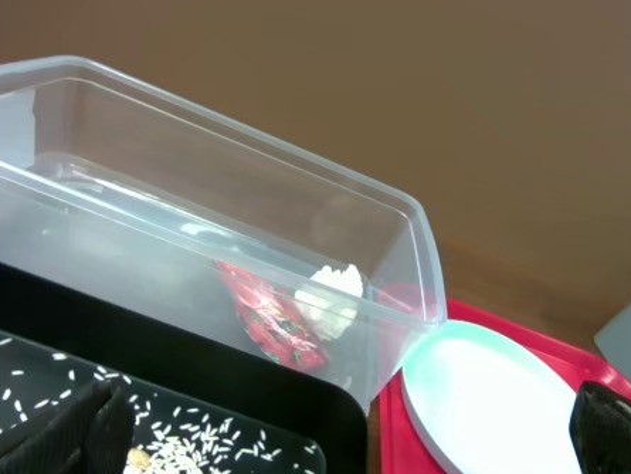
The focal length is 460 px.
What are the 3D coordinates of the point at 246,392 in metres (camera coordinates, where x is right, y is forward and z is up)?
(-0.041, 0.277, -0.093)

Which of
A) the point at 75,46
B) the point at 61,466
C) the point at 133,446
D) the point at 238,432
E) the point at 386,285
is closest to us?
the point at 61,466

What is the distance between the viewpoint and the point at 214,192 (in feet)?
1.40

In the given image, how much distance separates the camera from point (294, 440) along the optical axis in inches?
11.06

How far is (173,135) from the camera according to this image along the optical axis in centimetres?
40.3

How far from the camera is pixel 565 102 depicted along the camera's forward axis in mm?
546

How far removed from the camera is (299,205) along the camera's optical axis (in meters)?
0.42

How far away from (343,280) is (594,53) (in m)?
0.43

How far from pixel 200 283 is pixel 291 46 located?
37.9 cm

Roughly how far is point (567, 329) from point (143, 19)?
62.5 cm

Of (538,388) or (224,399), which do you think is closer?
(224,399)

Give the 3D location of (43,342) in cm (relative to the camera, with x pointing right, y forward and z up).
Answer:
(-15.6, 27.6, -6.1)

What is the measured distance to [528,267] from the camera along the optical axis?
661 millimetres

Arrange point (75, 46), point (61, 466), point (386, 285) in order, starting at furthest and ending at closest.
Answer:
point (75, 46), point (386, 285), point (61, 466)

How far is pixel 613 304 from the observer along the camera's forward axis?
0.67 m

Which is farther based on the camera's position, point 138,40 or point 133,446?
point 138,40

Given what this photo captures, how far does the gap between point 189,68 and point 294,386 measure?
0.43 m

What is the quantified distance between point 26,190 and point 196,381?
0.14 m

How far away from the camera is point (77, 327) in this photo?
0.887ft

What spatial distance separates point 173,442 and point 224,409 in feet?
0.12

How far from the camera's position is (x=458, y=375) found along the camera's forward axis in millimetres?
382

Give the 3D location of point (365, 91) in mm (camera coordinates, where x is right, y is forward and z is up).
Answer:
(62, 561, 178)

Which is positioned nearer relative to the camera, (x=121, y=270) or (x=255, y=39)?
(x=121, y=270)
